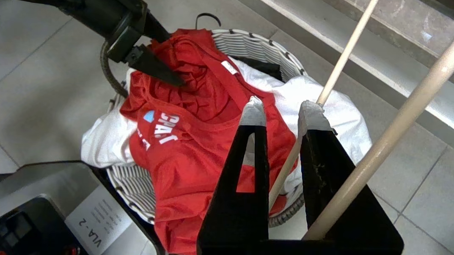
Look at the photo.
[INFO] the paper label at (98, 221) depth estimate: 51.0 centimetres.
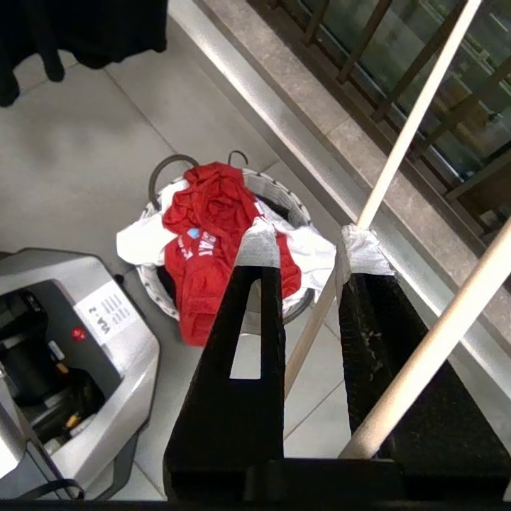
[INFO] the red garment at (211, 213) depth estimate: 91.2 centimetres.
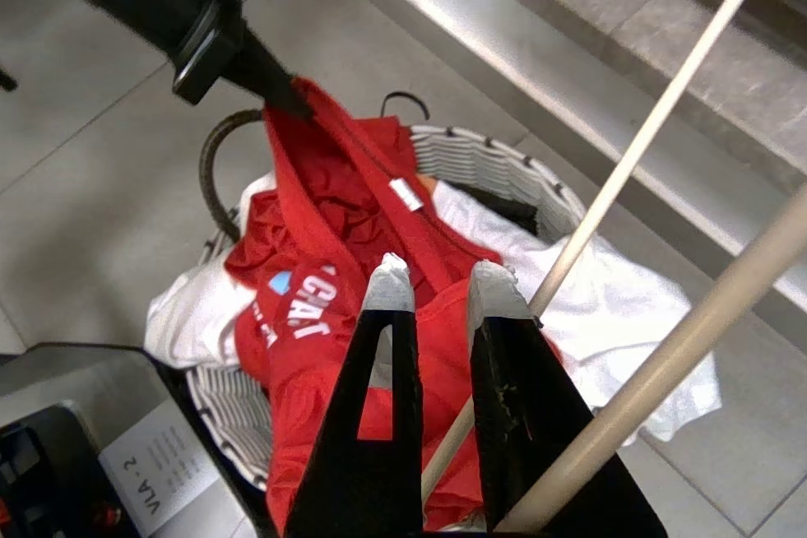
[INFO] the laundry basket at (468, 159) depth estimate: 51.0 centimetres.
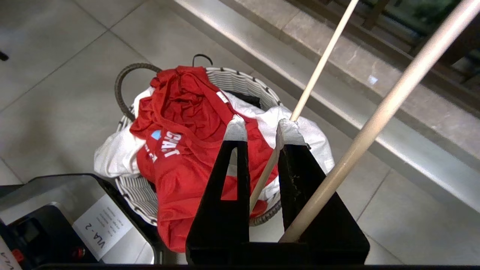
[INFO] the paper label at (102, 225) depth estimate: 52.6 centimetres.
